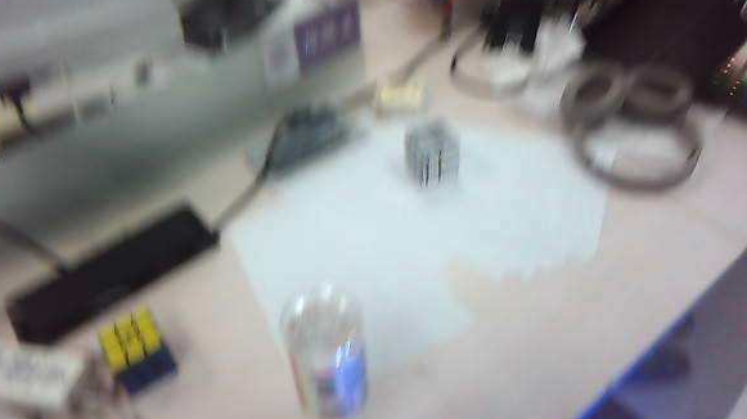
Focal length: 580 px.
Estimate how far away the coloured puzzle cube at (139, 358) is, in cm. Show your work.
True size: about 8.1 cm
Edges: (118, 318), (152, 383)
Size in the image = sqrt((152 - 118)^2 + (383 - 318)^2) = 73 px
Distance = focal length * true size / size in the image = 580 * 8.1 / 73 = 64.4 cm
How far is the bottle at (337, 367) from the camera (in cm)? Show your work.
True size: about 5.8 cm
Edges: (294, 379), (364, 361)
Size in the image = sqrt((364 - 294)^2 + (379 - 361)^2) = 72 px
Distance = focal length * true size / size in the image = 580 * 5.8 / 72 = 46.7 cm
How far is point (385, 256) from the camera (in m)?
0.747
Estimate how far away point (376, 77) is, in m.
1.032
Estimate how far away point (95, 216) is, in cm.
83.6
